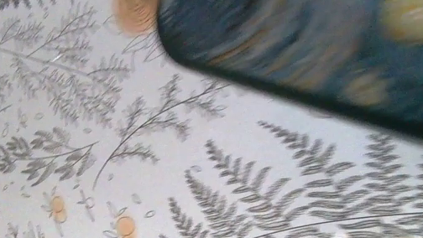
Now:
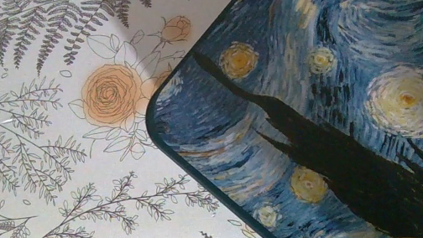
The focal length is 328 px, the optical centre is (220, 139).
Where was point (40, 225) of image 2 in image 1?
[103, 150]
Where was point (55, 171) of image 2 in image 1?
[105, 94]
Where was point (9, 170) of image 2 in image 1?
[67, 104]
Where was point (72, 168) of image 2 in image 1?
[119, 87]
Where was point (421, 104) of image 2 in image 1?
out of view
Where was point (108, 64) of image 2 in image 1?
out of view
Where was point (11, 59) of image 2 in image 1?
out of view
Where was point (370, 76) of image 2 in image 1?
out of view
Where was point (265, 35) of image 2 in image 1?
out of view
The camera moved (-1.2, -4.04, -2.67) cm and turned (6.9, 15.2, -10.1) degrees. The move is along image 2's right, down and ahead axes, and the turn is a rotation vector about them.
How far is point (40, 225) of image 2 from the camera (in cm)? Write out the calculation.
In image 1: (103, 150)
Lens distortion: small
With the camera's turn undone = (103, 150) rotated by (-6.9, -15.2, 10.1) degrees = (-13, 162)
Disparity in y = 162 - 225 = -63 px
Pixels from centre = 162 - 139 = 23 px
Depth = (focal length * move down - pixels from centre * move ahead) / disparity = (328 * (-4.04) - 23 * (-2.67)) / (-63) = (-1325.12 - (-61.41)) / (-63) = -1263.71 / (-63) = 20.1 cm
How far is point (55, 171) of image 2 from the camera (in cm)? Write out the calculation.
In image 1: (105, 94)
Lens distortion: small
With the camera's turn undone = (105, 94) rotated by (-6.9, -15.2, 10.1) degrees = (5, 100)
Disparity in y = 100 - 171 = -71 px
Pixels from centre = 100 - 139 = -39 px
Depth = (focal length * move down - pixels from centre * move ahead) / disparity = (328 * (-4.04) - (-39) * (-2.67)) / (-71) = (-1325.12 - 104.13) / (-71) = -1429.25 / (-71) = 20.1 cm
